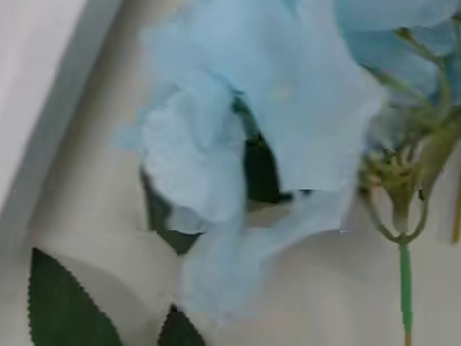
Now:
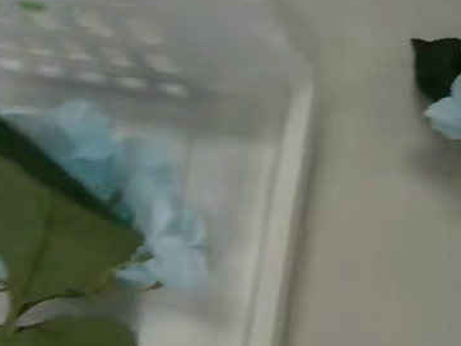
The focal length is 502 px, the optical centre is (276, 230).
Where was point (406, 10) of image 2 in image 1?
out of view
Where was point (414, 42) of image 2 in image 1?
out of view
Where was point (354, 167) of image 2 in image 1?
out of view
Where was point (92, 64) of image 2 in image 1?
out of view
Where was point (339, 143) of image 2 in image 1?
out of view
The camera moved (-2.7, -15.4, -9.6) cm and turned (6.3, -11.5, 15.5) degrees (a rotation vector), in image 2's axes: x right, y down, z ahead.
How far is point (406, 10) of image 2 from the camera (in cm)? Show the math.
Match in image 1: out of view, so can't triangulate
Depth: about 30.4 cm
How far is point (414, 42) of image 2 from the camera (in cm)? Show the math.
Match in image 1: out of view, so can't triangulate
Depth: about 30.4 cm
